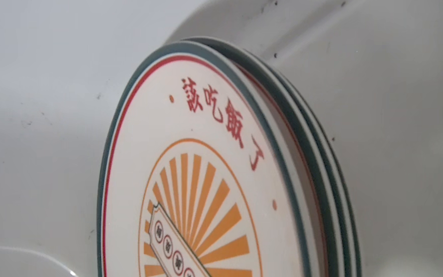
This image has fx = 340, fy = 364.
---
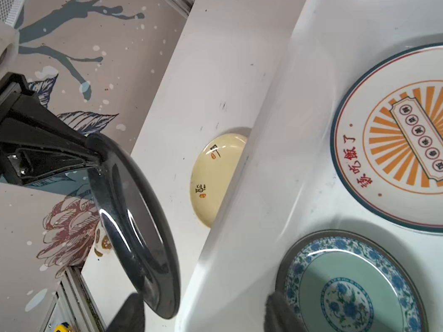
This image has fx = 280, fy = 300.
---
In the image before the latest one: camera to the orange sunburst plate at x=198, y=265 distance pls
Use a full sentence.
The orange sunburst plate at x=198, y=265 is at a depth of 5.9 inches.
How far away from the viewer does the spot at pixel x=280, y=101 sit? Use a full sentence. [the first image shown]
The spot at pixel x=280, y=101 has a depth from the camera of 4.4 inches.
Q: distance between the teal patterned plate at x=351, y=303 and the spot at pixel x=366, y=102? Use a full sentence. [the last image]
From the teal patterned plate at x=351, y=303 to the spot at pixel x=366, y=102 it is 8.3 inches.
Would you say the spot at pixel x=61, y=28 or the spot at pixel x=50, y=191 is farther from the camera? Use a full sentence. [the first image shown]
Checking the spot at pixel x=61, y=28 against the spot at pixel x=50, y=191, the farther from the camera turns out to be the spot at pixel x=50, y=191.
